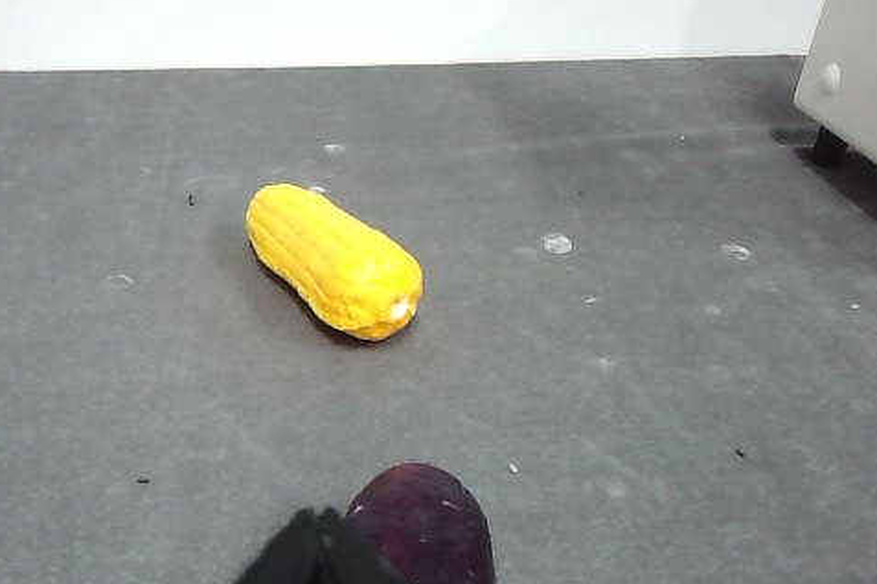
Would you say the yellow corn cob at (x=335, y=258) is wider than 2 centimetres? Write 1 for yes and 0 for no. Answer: 1
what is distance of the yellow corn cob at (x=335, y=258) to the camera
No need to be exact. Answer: about 0.36 metres
